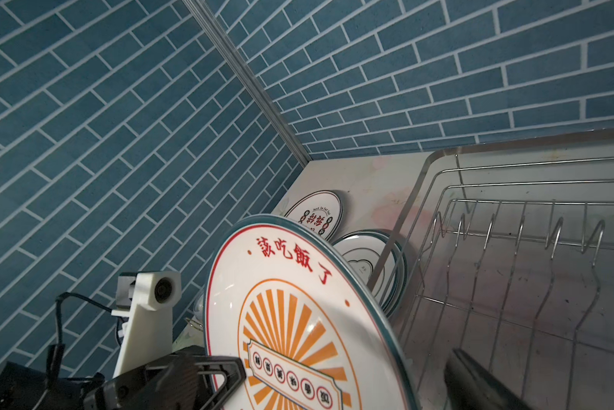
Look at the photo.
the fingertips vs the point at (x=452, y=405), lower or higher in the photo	higher
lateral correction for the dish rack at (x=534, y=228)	right
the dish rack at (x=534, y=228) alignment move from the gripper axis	right 30.8 cm, down 8.9 cm
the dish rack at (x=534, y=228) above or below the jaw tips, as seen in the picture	above
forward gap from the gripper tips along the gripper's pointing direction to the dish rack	25.2 cm
